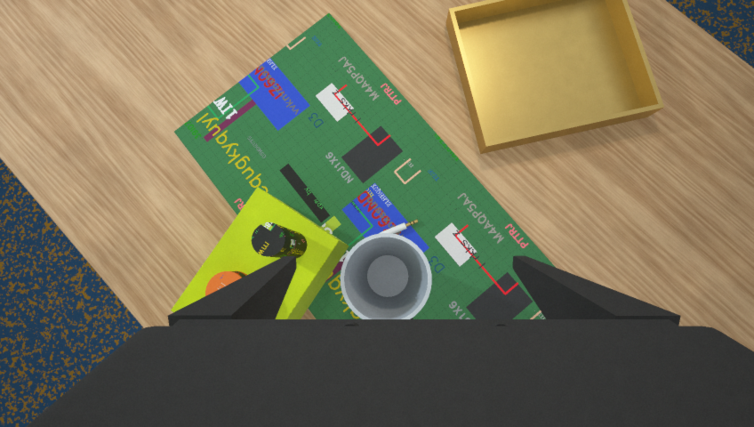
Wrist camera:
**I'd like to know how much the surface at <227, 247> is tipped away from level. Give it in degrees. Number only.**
0

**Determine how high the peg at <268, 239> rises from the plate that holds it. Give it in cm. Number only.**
7

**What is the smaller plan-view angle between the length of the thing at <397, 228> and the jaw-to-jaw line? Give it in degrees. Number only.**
22

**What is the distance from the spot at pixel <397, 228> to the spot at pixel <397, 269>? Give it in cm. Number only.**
4

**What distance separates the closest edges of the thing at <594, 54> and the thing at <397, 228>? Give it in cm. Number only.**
10

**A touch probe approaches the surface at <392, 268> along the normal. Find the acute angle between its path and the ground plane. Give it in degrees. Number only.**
90

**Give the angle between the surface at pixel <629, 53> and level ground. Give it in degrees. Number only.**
89

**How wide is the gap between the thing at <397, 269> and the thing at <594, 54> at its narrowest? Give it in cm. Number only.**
14

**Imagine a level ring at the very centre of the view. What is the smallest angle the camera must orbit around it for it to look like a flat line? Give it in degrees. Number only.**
81

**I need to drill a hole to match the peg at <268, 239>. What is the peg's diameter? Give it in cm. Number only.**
2

